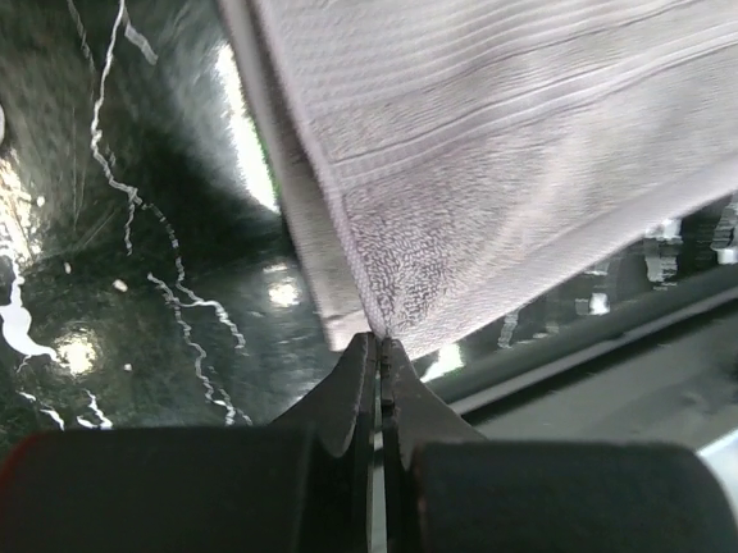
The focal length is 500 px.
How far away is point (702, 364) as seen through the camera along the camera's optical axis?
0.321m

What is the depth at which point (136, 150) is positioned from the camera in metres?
0.148

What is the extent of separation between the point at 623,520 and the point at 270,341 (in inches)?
6.63

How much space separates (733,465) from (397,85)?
0.439 metres

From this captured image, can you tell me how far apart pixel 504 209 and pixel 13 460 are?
0.191 m

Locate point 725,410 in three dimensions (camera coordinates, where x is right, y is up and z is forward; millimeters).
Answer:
(267, -100, 358)

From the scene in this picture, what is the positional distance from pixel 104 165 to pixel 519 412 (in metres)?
0.222

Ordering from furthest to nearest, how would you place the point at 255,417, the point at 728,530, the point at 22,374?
the point at 255,417, the point at 22,374, the point at 728,530

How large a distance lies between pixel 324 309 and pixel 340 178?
2.00 inches

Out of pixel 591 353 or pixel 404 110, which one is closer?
pixel 404 110

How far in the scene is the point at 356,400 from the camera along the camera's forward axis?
0.094 m

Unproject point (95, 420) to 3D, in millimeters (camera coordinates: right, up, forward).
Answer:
(-94, -50, 173)

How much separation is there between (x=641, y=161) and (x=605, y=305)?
0.251 feet

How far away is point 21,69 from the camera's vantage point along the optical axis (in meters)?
0.131

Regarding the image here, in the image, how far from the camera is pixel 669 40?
214mm

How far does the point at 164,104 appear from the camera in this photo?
0.147 meters

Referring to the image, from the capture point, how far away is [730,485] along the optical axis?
0.416 m

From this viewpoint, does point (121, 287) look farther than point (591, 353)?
No

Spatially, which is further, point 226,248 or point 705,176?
point 705,176

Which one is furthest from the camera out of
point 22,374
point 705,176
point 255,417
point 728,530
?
point 705,176

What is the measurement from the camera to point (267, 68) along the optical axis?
154 millimetres

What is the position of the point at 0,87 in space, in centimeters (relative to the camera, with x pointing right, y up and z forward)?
(-9.4, 4.8, 13.1)

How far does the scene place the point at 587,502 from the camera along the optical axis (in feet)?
0.100
